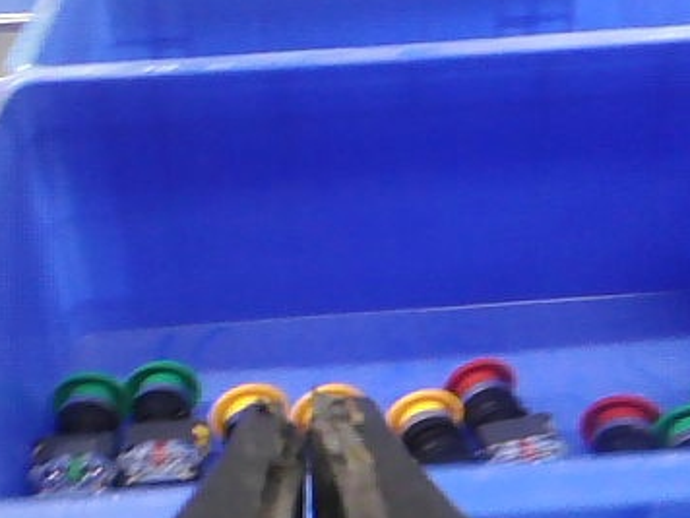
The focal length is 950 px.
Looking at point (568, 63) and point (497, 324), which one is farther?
point (497, 324)

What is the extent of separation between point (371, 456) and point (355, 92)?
406 mm

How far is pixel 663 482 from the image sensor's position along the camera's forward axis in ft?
0.743

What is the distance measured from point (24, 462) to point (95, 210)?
0.492 ft

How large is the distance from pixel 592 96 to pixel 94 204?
0.272 meters

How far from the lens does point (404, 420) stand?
451 millimetres

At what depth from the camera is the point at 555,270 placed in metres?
0.564

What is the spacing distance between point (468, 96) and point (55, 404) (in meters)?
0.262

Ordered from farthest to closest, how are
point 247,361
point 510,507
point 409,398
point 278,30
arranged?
point 278,30 → point 247,361 → point 409,398 → point 510,507

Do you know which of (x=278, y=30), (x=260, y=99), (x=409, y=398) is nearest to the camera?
(x=409, y=398)

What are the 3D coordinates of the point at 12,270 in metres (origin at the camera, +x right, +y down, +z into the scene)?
(-0.152, 0.005, 0.431)

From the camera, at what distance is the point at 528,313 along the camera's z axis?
566mm

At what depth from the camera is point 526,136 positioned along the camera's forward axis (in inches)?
20.35

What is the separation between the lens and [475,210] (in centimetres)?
53.8

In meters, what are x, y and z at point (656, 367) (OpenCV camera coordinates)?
(0.166, 0.058, 0.520)

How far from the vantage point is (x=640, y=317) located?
561 mm

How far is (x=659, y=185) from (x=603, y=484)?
35.0cm

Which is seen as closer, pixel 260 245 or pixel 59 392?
pixel 59 392

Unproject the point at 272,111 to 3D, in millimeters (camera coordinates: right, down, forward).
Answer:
(-38, -77, 492)

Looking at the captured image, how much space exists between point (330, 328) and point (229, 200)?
9.8 cm

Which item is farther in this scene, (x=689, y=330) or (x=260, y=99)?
(x=689, y=330)

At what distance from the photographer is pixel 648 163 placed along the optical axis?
535 millimetres

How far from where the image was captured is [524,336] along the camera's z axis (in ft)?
1.792
